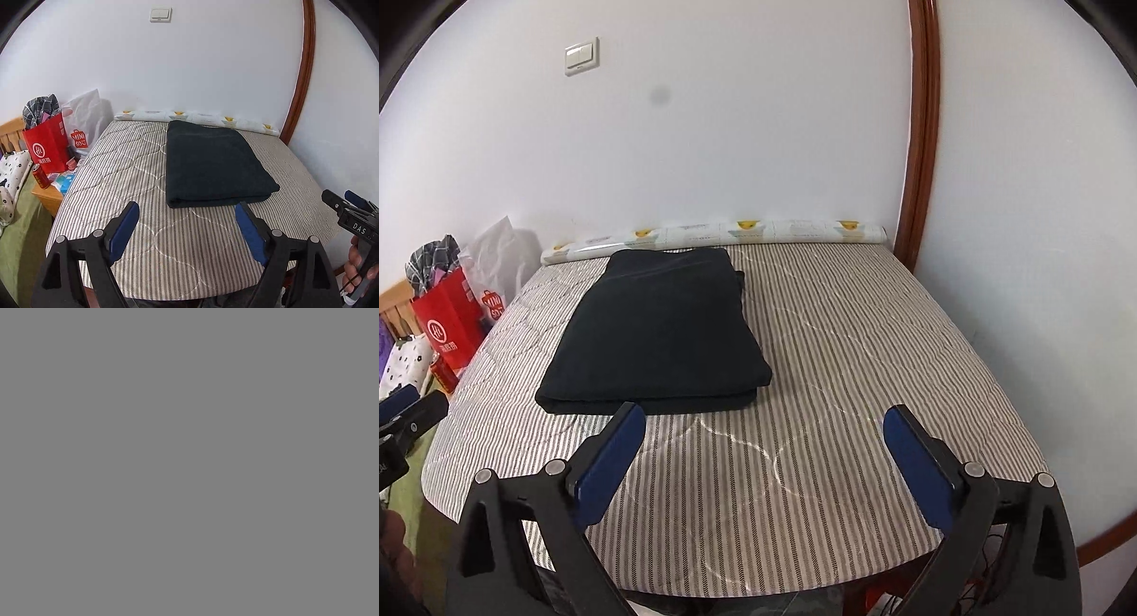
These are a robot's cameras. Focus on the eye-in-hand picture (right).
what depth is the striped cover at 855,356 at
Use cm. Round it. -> 39 centimeters.
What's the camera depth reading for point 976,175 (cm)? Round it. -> 45 centimeters.
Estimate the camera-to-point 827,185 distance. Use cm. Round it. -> 68 centimeters.
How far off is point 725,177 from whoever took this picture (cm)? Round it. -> 65 centimeters.
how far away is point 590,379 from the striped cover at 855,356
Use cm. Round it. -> 34 centimeters.
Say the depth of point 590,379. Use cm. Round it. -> 29 centimeters.
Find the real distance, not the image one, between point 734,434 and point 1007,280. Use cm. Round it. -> 56 centimeters.
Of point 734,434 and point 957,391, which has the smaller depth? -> Point 734,434.
